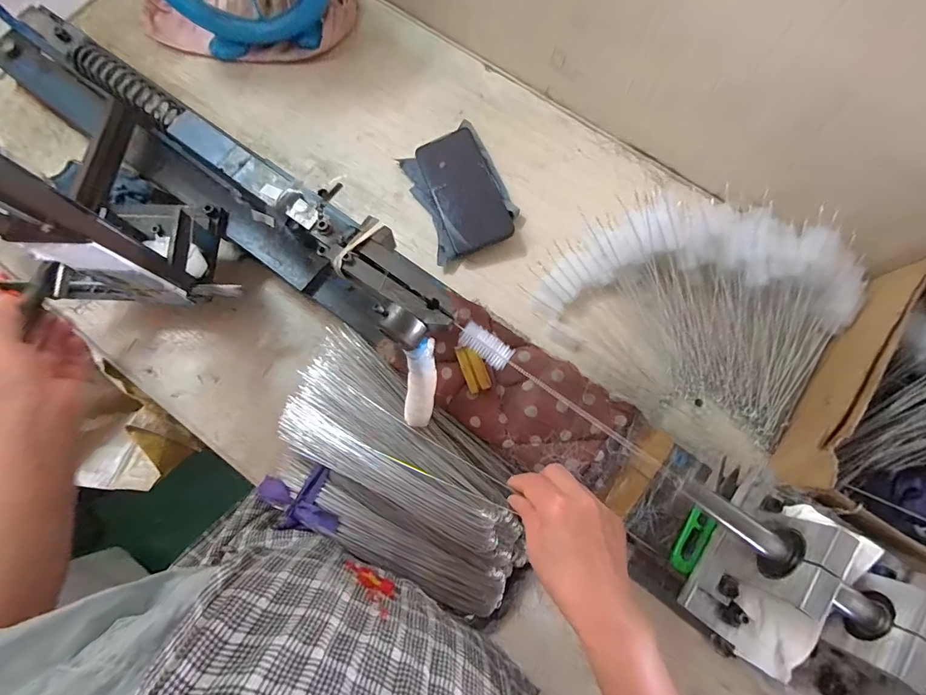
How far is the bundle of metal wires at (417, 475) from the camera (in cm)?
42.0
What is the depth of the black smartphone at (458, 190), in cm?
51.2
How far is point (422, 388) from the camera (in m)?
0.368
